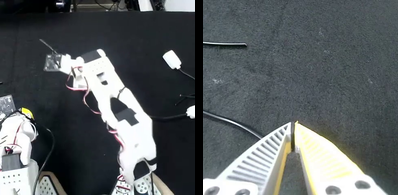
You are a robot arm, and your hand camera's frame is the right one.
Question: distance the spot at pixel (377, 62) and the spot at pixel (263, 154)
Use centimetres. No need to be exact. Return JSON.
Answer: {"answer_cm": 19}

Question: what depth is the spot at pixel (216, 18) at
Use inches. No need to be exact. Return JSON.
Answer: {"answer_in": 9}

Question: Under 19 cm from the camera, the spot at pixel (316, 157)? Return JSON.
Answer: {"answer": true}

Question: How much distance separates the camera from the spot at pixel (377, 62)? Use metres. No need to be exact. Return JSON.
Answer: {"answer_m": 0.23}

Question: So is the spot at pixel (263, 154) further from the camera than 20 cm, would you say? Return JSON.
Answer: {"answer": false}

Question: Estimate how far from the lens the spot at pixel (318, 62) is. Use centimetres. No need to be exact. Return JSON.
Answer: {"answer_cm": 22}

